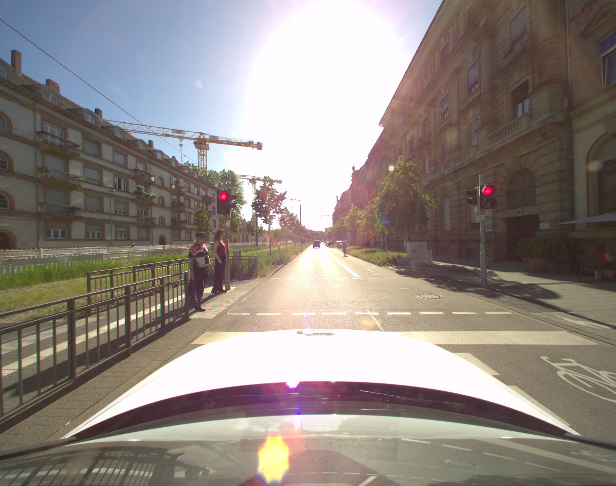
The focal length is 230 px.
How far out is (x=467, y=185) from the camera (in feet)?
50.5

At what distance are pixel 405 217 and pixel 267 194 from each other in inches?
381

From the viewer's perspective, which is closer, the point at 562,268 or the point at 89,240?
the point at 562,268

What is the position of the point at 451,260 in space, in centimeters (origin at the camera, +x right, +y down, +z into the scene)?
(926, 123, 1531)

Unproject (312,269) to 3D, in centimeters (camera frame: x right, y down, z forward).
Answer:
(3, 153, 1278)

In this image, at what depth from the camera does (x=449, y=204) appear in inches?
718

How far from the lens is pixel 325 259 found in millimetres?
20905

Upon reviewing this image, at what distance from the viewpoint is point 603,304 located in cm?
507

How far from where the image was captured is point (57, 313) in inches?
207

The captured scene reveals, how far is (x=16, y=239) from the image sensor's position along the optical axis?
1928 centimetres

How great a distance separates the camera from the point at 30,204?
20291 millimetres

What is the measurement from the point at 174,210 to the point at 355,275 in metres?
39.7

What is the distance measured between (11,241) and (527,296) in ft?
109

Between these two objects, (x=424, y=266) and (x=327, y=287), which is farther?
(x=424, y=266)

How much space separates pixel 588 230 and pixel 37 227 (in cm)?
3728

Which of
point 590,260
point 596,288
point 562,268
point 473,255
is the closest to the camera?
point 596,288

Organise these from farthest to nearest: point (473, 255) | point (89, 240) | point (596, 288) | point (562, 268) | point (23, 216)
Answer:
1. point (89, 240)
2. point (23, 216)
3. point (473, 255)
4. point (562, 268)
5. point (596, 288)

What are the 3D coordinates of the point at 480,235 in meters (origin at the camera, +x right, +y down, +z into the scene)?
(10.70, -0.39, 14.68)

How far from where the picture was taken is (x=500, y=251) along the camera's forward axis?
522 inches

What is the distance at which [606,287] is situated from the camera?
20.9 feet

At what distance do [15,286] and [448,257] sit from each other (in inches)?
911

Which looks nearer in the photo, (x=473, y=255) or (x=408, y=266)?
(x=408, y=266)

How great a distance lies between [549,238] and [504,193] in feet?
15.2
